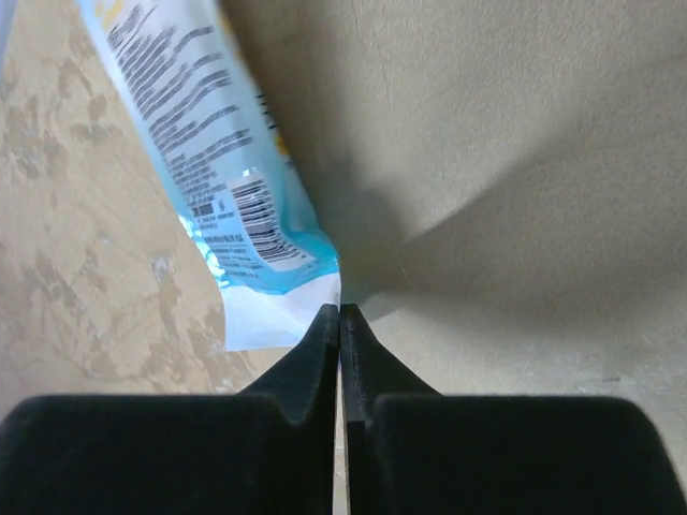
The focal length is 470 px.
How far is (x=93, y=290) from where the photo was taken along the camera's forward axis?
0.281 meters

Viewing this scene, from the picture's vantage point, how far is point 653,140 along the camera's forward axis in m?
0.099

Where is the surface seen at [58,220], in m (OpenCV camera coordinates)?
(-0.169, -0.022, 0.276)

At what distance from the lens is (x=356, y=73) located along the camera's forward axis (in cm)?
13.3

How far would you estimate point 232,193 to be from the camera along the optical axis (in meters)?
0.142

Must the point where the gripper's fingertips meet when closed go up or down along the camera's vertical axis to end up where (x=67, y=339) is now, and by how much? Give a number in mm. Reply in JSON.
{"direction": "down", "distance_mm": 42}

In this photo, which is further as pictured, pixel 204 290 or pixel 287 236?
pixel 204 290

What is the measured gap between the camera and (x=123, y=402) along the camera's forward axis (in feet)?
0.113

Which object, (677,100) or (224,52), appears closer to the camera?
(677,100)

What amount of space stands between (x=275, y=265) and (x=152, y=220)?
0.320 feet

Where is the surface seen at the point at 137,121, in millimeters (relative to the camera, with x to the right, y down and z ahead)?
(-69, -45, 156)

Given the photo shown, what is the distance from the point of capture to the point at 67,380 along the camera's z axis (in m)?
0.370

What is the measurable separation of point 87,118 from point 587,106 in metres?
0.213

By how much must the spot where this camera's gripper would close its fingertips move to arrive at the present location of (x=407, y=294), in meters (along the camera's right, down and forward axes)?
(0.022, -0.006, 0.000)

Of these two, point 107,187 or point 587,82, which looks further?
point 107,187

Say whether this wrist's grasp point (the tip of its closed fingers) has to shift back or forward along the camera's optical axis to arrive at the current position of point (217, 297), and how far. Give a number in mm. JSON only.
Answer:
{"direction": "forward", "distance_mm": 61}

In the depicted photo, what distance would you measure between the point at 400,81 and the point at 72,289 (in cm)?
26.6

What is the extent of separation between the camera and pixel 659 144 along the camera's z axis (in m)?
0.098

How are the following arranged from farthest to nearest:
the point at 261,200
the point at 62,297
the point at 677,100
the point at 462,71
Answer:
the point at 62,297, the point at 261,200, the point at 462,71, the point at 677,100

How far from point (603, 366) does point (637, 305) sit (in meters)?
0.020

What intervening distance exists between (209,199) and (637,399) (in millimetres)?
135

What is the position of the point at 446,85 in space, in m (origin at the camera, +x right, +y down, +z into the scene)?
(0.026, -0.044, 0.120)

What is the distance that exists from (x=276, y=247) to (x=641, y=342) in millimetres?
103

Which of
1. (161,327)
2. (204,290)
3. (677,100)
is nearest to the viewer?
(677,100)

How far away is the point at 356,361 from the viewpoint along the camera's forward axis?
0.095 meters

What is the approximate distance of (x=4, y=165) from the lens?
0.959ft

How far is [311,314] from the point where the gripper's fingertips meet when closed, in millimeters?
19
